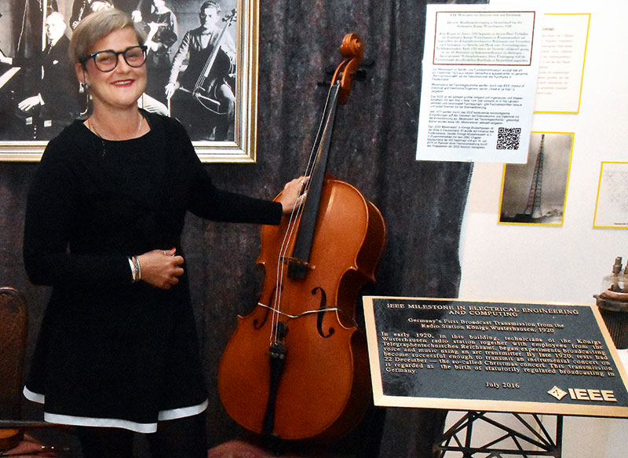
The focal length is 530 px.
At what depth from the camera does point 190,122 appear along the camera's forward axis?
200cm

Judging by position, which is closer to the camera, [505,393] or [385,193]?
[505,393]

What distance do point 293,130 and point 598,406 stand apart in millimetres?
1313

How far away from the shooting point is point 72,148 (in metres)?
1.42

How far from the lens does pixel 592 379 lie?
1301 mm

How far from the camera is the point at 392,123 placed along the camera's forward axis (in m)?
1.96

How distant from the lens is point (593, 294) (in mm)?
1918

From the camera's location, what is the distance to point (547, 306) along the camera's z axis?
4.92 feet

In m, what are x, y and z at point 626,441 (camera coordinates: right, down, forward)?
(1.06, 0.72, 1.81)

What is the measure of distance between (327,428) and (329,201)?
2.24ft

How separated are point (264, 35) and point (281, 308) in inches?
39.3

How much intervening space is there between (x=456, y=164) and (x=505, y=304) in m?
0.58

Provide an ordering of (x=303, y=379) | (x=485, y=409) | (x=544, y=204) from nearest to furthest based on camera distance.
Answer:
(x=485, y=409) → (x=303, y=379) → (x=544, y=204)

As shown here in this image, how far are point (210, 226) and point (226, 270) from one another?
0.60 feet

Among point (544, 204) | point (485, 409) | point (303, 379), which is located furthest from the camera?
point (544, 204)

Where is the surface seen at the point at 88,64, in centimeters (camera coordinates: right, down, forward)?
(-63, -46, 150)

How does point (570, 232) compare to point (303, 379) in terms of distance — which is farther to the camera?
point (570, 232)

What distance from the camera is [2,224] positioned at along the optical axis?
2.11 m

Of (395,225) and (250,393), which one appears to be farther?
(395,225)

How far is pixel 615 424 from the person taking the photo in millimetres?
1825

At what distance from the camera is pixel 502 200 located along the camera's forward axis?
1928 millimetres

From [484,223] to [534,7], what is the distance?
29.3 inches

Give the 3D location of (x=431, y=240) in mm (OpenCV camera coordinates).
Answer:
(426, 43, 1942)
